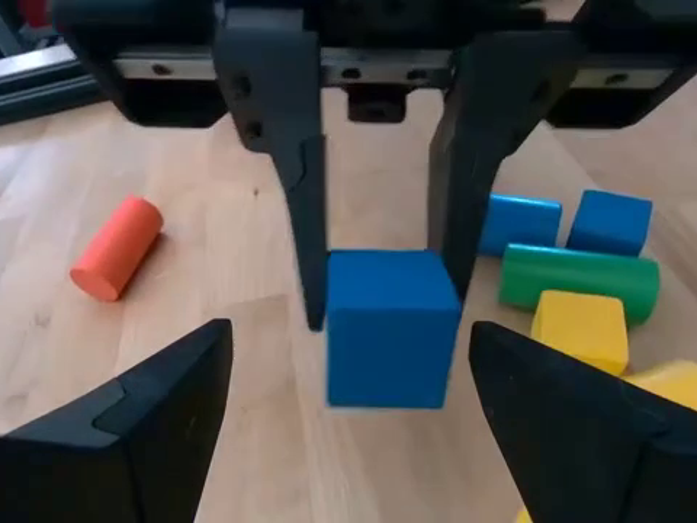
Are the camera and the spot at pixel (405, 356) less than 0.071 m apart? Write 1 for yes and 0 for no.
0

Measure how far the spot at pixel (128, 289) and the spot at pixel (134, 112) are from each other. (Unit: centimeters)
roughly 13.9 cm

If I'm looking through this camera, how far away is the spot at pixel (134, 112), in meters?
0.162 m.

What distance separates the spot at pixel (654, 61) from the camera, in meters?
Its depth is about 0.145 m.

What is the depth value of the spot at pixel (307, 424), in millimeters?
The camera is 204 mm from the spot at pixel (307, 424).

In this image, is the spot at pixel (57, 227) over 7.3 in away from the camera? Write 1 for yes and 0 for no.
1

